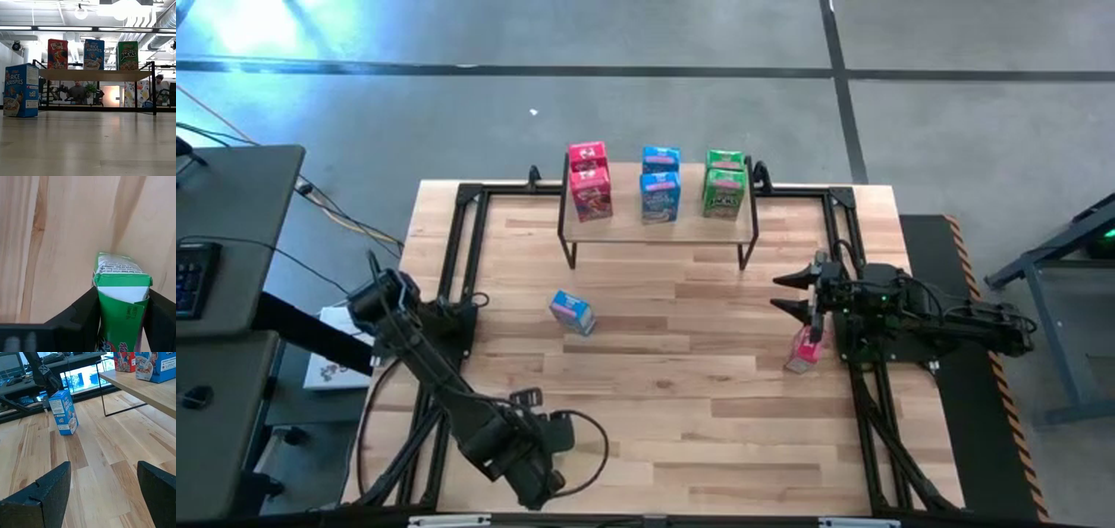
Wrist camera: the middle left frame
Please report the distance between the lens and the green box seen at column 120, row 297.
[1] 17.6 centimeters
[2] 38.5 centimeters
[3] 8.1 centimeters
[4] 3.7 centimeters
[3] 8.1 centimeters

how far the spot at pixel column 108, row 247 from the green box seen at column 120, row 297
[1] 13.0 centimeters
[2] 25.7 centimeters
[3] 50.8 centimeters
[1] 13.0 centimeters

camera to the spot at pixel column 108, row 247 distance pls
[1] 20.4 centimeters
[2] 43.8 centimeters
[1] 20.4 centimeters

